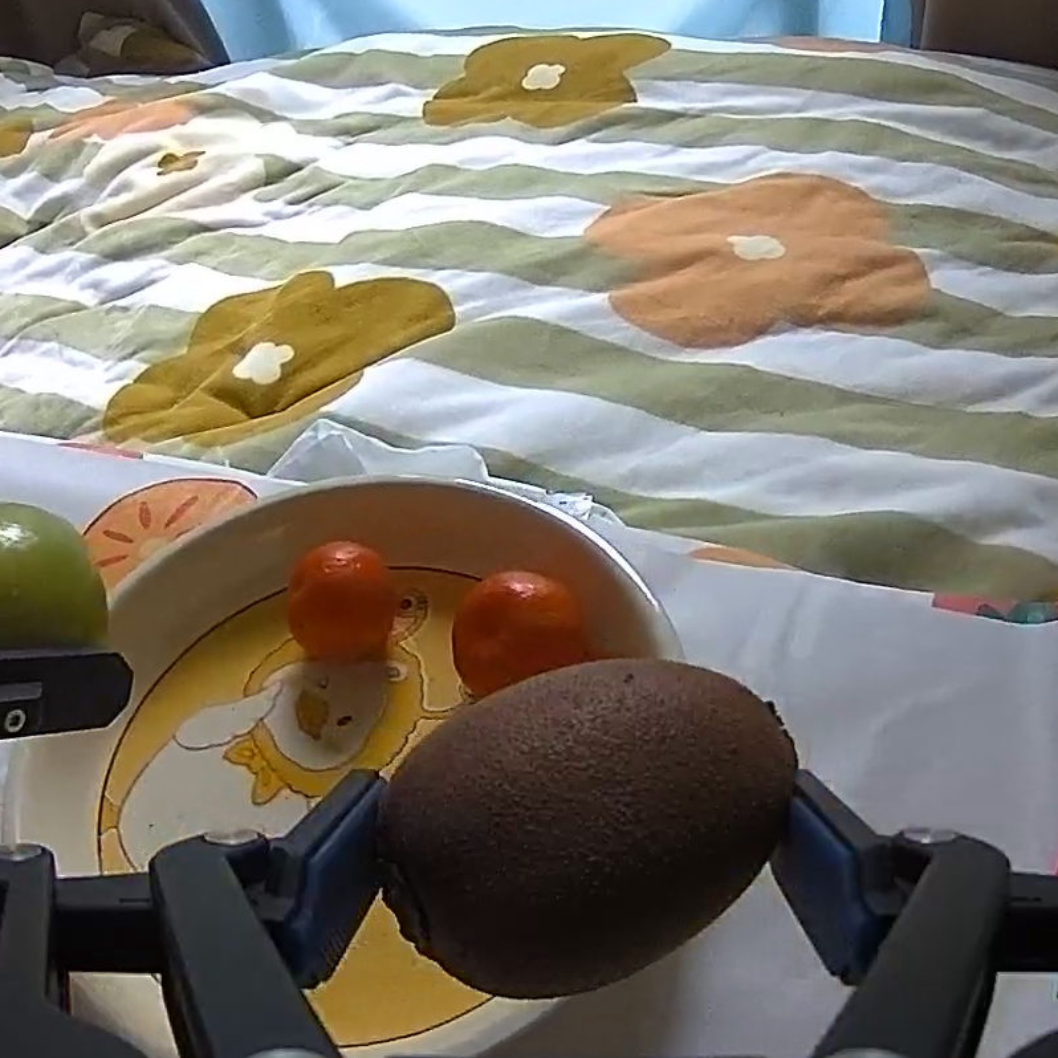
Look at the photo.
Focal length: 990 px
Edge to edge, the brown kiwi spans 4.1 centimetres.
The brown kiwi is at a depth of 11.5 centimetres.
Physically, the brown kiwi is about 5.8 centimetres in length.
